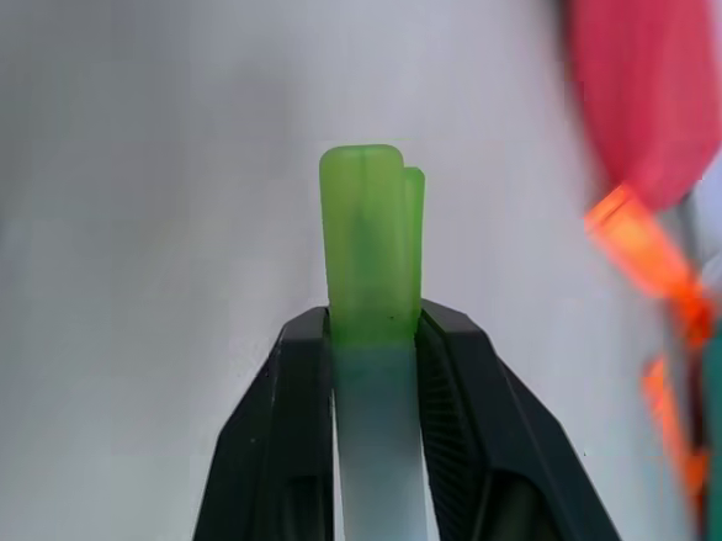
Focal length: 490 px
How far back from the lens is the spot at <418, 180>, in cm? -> Maybe 8.8 cm.
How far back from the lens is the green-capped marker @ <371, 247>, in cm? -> Maybe 8.3 cm.
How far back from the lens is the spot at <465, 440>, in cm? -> Maybe 6.2 cm.
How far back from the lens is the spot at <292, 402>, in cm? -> Maybe 6.5 cm.
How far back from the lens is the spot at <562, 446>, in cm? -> Maybe 6.2 cm.
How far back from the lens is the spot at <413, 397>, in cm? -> Maybe 8.7 cm.
